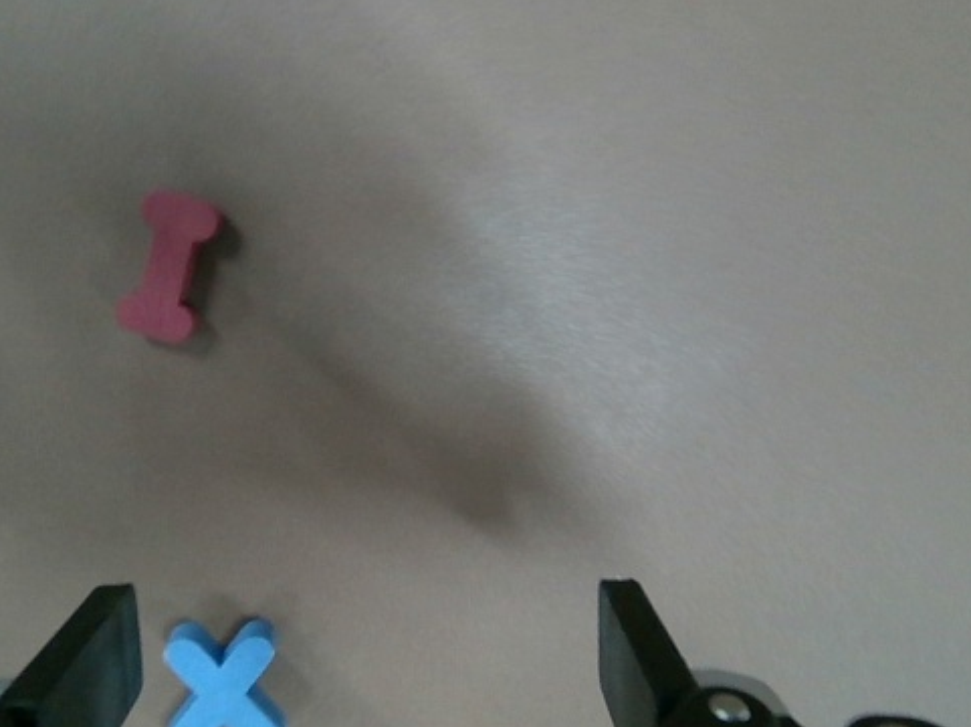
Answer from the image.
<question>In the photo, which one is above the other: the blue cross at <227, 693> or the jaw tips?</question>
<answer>The jaw tips</answer>
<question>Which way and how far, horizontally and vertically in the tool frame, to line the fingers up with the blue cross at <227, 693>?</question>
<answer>1.4 in to the left, 1.4 in down</answer>
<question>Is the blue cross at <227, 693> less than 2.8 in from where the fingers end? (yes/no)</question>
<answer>Yes</answer>
